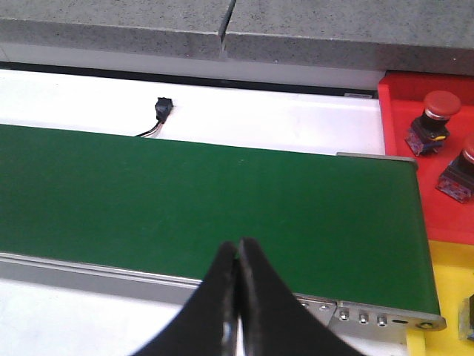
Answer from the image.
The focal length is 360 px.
Identify whether the red button near (441, 103) is left or right of the gripper in the image. Return JSON.
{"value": "right"}
Distance of the red button near (441, 103) from the lens? In centimeters, please. Return JSON.
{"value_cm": 40.5}
